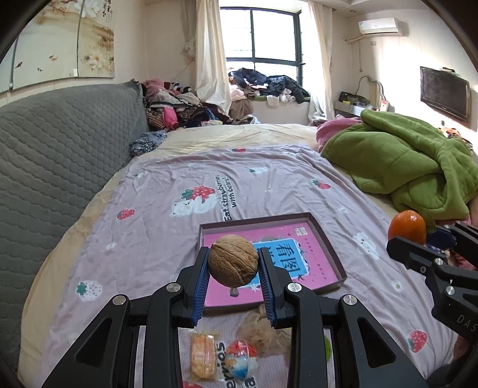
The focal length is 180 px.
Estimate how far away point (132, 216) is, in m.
0.53
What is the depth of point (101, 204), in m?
0.59
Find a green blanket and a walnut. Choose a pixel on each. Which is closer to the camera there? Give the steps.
Green blanket: at (381, 164), depth ~ 53.8 cm
Walnut: at (233, 261), depth ~ 9.7 cm
Comparison: 9.7 < 53.8
Closer to the camera: walnut
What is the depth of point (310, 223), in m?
0.47
